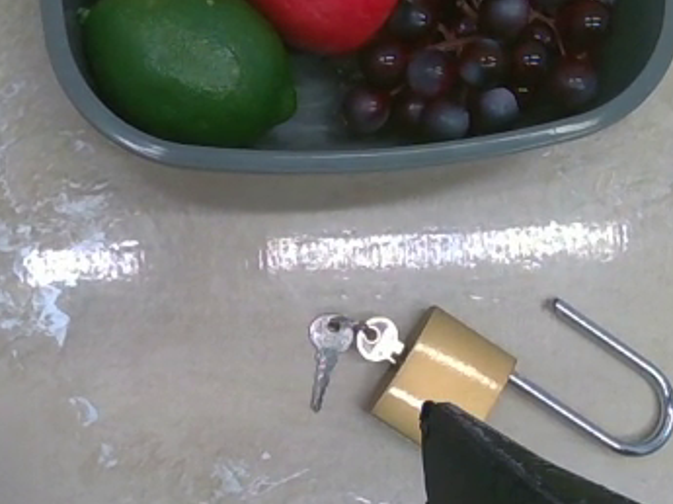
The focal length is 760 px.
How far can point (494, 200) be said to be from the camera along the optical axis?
0.37 meters

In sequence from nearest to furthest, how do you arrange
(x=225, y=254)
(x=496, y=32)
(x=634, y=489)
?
(x=496, y=32), (x=225, y=254), (x=634, y=489)

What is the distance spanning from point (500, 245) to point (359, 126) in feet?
0.29

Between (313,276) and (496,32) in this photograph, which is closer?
(496,32)

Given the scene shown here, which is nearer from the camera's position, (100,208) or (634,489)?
(100,208)

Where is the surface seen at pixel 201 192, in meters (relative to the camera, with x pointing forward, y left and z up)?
(0.344, 0.062, 0.027)

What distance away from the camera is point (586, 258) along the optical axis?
37.4 cm

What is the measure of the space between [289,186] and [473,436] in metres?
0.24

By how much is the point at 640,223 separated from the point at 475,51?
12.8cm

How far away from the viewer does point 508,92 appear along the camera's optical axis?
0.32m

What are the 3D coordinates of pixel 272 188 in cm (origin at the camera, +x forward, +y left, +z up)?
(35.0, 3.0, 2.9)

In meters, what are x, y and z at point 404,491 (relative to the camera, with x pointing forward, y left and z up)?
(0.346, -0.030, -0.108)

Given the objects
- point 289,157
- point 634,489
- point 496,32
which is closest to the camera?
point 289,157

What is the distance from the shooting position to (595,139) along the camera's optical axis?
381mm

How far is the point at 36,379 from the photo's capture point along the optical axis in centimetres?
32.2

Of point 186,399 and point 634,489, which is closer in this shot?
point 186,399

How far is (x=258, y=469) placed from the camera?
0.34 m

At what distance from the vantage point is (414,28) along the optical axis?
32.4cm

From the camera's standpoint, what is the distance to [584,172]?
37.8 cm

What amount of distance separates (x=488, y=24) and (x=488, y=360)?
0.14 metres

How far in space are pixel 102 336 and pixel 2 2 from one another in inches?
6.31

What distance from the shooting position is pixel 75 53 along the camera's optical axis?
11.07 inches

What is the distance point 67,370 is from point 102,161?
9.6 cm
